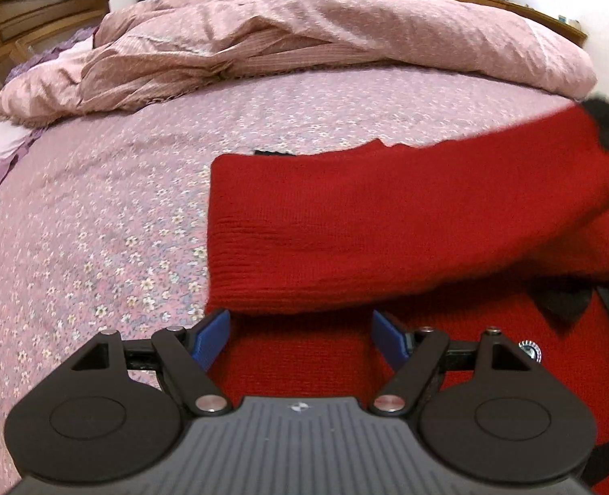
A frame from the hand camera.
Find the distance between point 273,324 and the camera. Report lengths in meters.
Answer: The distance from the camera to point 273,324 is 0.170 m.
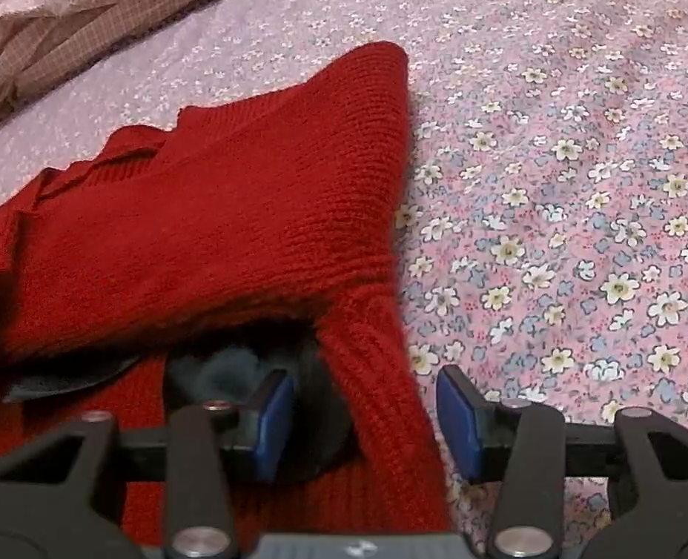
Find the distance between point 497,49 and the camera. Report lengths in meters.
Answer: The distance from the camera to point 497,49 is 0.285 m.
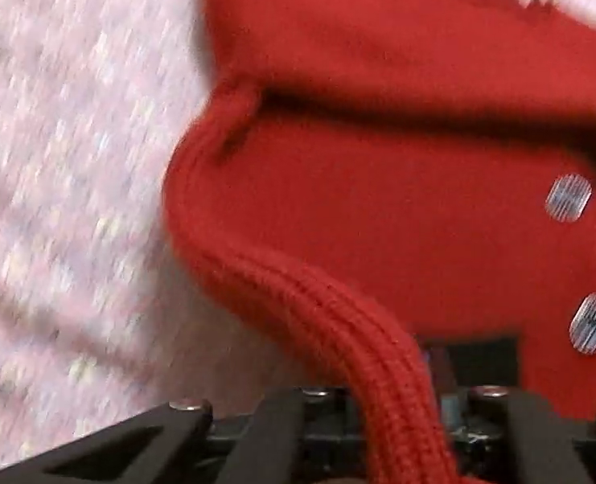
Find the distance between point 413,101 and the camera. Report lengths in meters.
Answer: The distance from the camera to point 413,101 is 0.297 m.
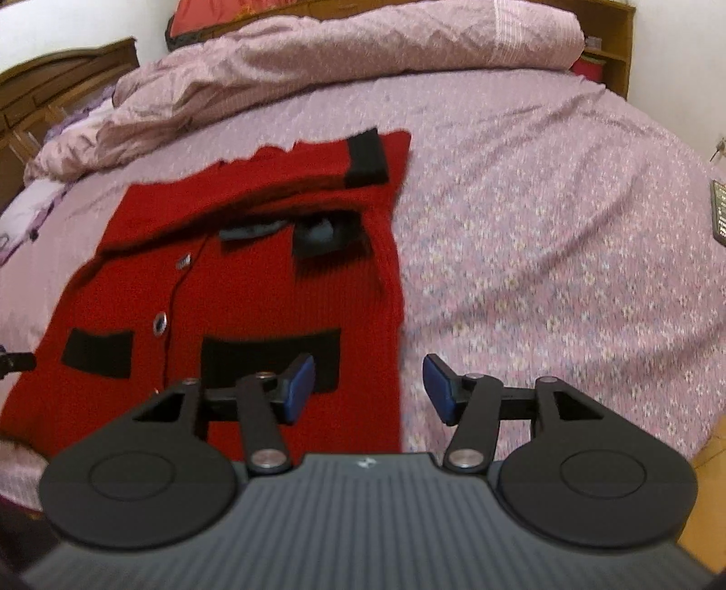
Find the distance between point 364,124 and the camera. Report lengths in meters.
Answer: The distance from the camera to point 364,124 is 0.499 m.
